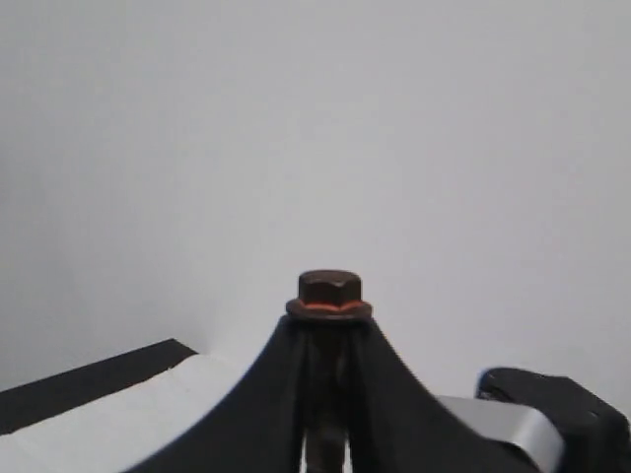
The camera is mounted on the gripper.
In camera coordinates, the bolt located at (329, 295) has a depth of 4 inches.
